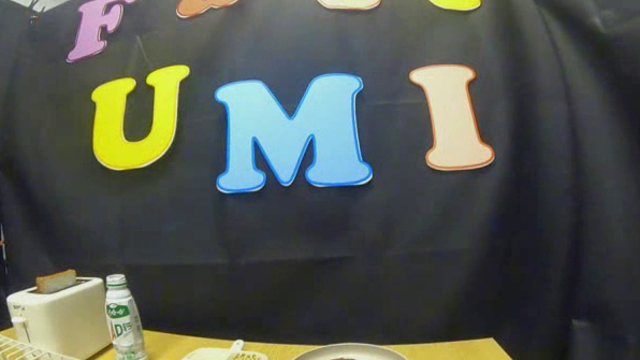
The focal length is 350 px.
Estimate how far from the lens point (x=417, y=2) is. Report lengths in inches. Point (x=417, y=2) sits about 32.5 in away.
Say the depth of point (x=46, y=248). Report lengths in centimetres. Depth: 78.0 cm.
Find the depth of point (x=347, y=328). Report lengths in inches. 28.1 in or so.
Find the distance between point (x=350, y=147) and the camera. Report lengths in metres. Approximately 0.775 m.
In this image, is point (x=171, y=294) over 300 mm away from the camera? yes
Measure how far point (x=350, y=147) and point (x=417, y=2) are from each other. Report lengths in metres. 0.527 m
